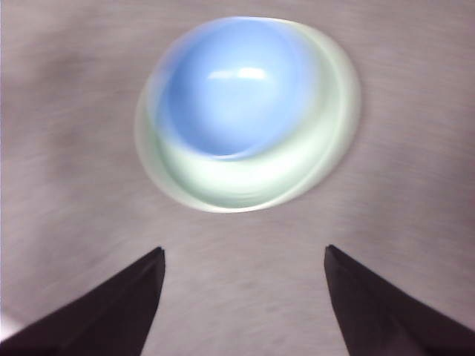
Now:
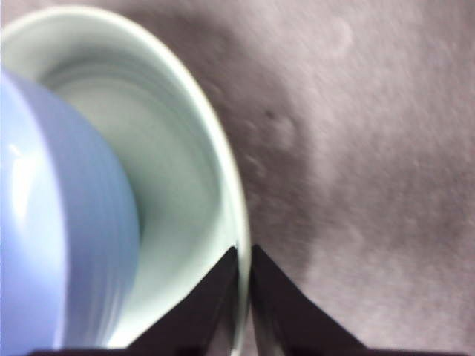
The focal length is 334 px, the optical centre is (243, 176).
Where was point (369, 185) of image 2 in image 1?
[381, 109]
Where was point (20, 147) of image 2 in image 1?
[223, 64]
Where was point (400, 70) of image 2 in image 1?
[399, 69]
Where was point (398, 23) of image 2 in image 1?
[400, 52]
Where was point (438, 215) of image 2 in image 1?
[407, 122]
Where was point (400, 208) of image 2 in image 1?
[392, 119]
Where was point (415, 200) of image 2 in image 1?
[399, 116]
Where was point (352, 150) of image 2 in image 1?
[376, 95]
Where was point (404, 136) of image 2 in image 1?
[398, 93]
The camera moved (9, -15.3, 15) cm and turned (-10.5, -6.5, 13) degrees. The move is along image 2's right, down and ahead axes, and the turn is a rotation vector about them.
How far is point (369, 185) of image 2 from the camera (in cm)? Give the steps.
Match in image 1: (381, 109)
Lens distortion: small
Without the rotation = (381, 109) rotated by (10.5, 6.5, -13) degrees = (410, -2)
Shift in y = -2 - 185 = -187 px
Pixels from centre = -2 - 176 = -178 px
Depth = (focal length * move down - pixels from centre * move ahead) / shift = (334 * (-15.3) - (-178) * 15) / (-187) = (-5110.2 - (-2670)) / (-187) = -2440.2 / (-187) = 13.0 cm
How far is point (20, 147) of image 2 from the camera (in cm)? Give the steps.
Match in image 1: (223, 64)
Lens distortion: small
Without the rotation = (223, 64) rotated by (10.5, 6.5, -13) degrees = (227, -4)
Shift in x = 227 - 20 = 207 px
Pixels from centre = 227 - 243 = -16 px
Depth = (focal length * move right - pixels from centre * move ahead) / shift = (334 * 9 - (-16) * 15) / 207 = (3006 - (-240)) / 207 = 3246 / 207 = 15.7 cm
